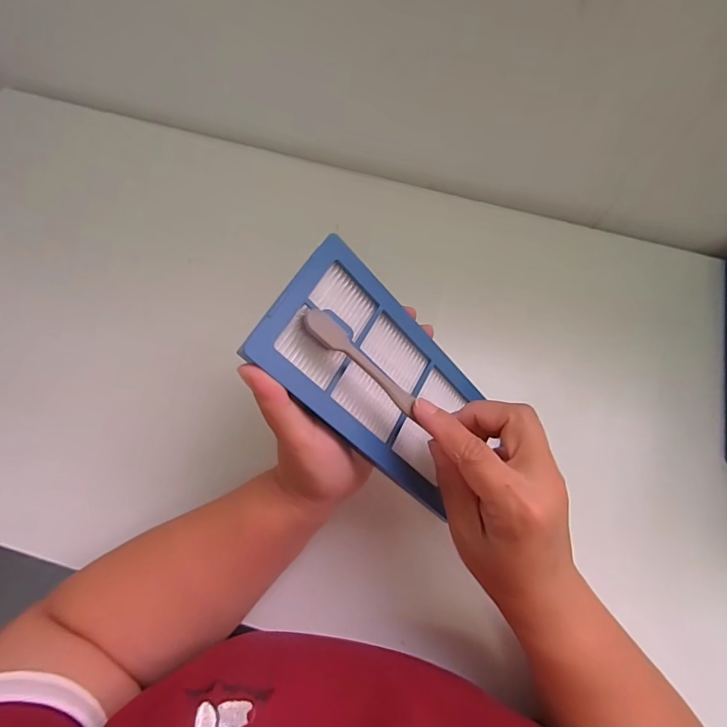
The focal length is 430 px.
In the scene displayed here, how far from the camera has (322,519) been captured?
27.4 centimetres

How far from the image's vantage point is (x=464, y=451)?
221mm

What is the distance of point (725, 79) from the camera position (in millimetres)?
278

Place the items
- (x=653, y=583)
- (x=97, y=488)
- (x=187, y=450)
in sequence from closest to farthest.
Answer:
1. (x=97, y=488)
2. (x=187, y=450)
3. (x=653, y=583)

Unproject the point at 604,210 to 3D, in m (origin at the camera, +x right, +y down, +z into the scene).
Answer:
(0.223, -0.141, 0.402)

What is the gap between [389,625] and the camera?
1.003 feet

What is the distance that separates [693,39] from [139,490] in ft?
2.675

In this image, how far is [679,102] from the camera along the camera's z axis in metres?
0.300

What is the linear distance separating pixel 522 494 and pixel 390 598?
15.7cm

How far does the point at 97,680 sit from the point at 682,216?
538 mm

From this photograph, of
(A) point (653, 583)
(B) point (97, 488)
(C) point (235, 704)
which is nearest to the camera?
(C) point (235, 704)

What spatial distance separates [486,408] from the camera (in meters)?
0.237

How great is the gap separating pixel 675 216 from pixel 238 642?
0.467m

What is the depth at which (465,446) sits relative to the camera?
22.2 centimetres

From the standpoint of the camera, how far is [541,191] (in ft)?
1.320

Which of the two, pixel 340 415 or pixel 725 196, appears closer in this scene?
pixel 340 415

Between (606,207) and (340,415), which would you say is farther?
(606,207)

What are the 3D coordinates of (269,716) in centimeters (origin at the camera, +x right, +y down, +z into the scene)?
(-4.1, 15.5, 19.1)

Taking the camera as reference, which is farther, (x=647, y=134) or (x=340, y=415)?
(x=647, y=134)

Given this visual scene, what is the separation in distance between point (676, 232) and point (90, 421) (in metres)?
0.753

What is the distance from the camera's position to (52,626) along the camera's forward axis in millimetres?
248

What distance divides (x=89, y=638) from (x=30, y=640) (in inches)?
1.13

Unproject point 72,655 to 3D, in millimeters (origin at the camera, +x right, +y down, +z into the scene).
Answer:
(-163, 163, 243)
